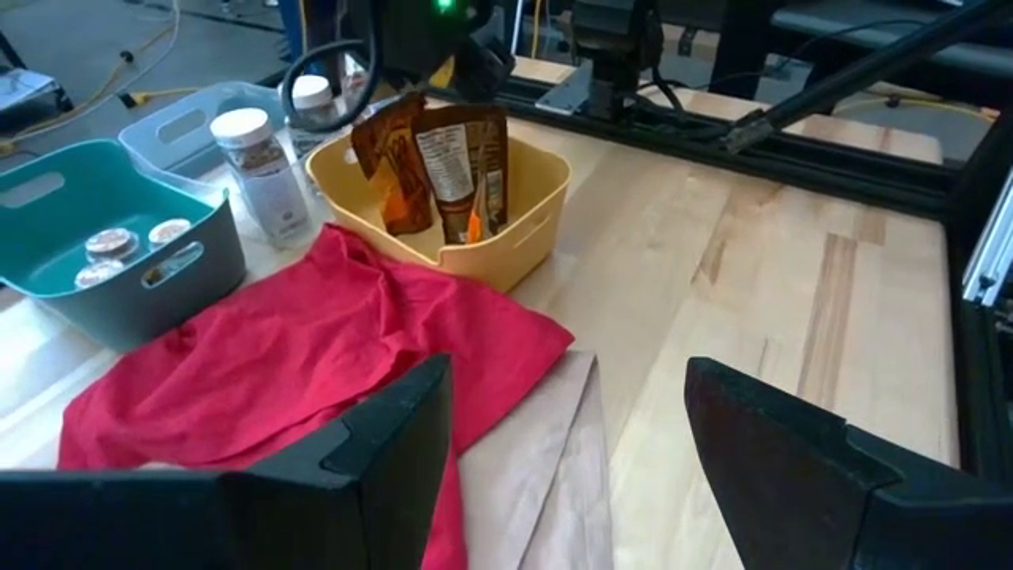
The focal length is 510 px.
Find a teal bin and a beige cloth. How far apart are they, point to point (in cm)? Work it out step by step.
Teal bin: pixel (79, 192), depth ≈ 47.4 cm
Beige cloth: pixel (535, 464), depth ≈ 31.6 cm
Gap in the image plane ≈ 46.4 cm
Depth gap = 47.4 - 31.6 = 15.8 cm
Total distance = √(gap in the image plane² + depth gap²) = √(46.4² + 15.8²) = 49.0 cm
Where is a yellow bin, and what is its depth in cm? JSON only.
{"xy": [497, 260], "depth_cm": 37.8}
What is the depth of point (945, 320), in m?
0.399
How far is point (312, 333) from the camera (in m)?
0.372
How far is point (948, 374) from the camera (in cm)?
36.3
